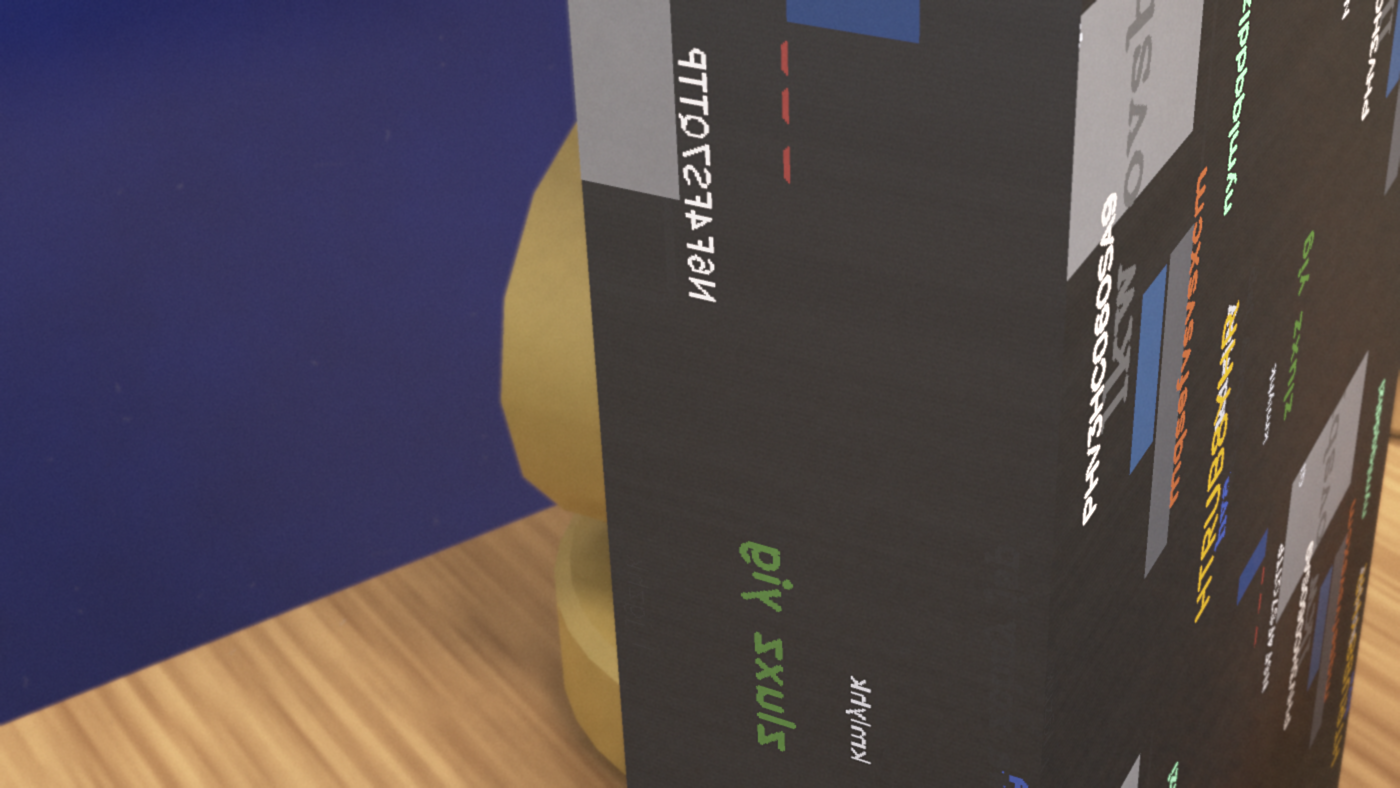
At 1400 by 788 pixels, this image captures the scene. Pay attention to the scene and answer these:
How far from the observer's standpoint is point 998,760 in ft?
0.80

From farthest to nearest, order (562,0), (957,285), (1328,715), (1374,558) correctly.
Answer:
(562,0) > (1374,558) > (1328,715) > (957,285)

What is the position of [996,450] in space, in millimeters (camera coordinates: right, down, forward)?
(30, 6, 223)

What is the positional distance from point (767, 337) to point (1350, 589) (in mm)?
216

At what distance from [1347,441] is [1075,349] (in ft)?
0.56

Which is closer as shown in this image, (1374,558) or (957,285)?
(957,285)

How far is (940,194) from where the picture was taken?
21.1 cm

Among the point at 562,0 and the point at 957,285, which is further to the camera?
the point at 562,0

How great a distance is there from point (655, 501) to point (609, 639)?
0.26 m

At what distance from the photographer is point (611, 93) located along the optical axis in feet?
0.74

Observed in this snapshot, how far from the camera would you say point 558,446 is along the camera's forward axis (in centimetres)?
48.9

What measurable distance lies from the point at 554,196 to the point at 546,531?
0.15 metres

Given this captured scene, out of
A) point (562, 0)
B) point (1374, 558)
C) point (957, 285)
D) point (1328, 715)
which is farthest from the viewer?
point (562, 0)

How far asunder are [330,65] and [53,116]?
10.1cm

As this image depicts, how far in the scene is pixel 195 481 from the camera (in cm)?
81.6

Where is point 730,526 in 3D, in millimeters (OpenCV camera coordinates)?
(3, 15, 246)

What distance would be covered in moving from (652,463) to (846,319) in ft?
0.11

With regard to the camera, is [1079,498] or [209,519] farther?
[209,519]

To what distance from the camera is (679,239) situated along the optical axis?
0.23 metres

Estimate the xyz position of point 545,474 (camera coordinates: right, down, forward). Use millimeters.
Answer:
(-35, 18, 499)

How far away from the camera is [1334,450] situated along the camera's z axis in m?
0.36

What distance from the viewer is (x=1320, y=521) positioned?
363 millimetres

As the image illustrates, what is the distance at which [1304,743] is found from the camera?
0.40 metres
